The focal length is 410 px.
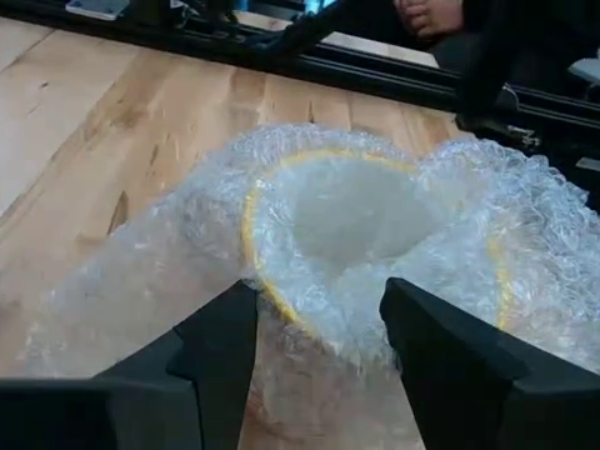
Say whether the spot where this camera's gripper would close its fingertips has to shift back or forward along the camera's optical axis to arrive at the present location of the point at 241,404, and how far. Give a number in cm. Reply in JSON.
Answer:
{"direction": "back", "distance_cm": 2.4}

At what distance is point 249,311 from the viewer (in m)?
0.090

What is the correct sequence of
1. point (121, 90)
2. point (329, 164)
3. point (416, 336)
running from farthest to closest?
1. point (121, 90)
2. point (329, 164)
3. point (416, 336)

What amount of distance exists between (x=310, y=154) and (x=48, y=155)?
0.222 metres

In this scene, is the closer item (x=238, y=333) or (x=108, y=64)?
(x=238, y=333)

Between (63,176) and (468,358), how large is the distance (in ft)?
0.901

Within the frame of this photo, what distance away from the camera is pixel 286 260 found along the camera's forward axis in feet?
0.370

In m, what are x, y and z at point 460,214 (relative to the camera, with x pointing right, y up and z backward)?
(0.056, 0.004, -0.142)

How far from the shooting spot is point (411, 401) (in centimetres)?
9.0

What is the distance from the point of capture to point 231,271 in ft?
0.384

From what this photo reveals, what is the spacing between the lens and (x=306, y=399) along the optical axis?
104mm

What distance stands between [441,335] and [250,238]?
57 mm

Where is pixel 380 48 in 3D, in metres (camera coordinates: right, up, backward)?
(0.112, 0.246, -0.568)

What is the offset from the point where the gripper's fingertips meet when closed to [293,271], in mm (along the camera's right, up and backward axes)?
(-9, 8, -1)

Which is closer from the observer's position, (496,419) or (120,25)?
(496,419)

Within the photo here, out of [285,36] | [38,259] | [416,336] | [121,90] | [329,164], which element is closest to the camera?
[416,336]

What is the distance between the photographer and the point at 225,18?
1.467 feet

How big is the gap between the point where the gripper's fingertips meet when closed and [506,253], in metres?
0.065

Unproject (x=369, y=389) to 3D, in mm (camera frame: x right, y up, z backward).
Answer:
(17, -40, -99)

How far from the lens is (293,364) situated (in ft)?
0.333

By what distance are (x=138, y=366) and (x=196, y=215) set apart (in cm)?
7.2

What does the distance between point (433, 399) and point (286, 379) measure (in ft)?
0.126

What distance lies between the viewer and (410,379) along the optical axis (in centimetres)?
9.0

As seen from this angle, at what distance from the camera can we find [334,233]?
14.5cm

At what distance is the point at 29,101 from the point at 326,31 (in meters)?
0.288

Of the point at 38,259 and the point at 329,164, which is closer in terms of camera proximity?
the point at 329,164

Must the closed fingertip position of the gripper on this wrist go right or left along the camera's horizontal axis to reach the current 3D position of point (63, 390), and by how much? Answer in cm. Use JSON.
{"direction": "left", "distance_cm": 2.7}
